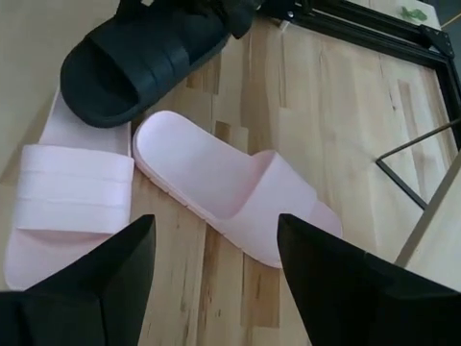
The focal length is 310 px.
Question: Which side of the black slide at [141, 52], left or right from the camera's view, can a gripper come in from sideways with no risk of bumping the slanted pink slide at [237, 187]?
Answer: Left

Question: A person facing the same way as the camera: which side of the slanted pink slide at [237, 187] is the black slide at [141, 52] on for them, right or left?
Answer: Left

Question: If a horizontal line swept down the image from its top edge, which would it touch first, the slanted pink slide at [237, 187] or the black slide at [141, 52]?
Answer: The black slide

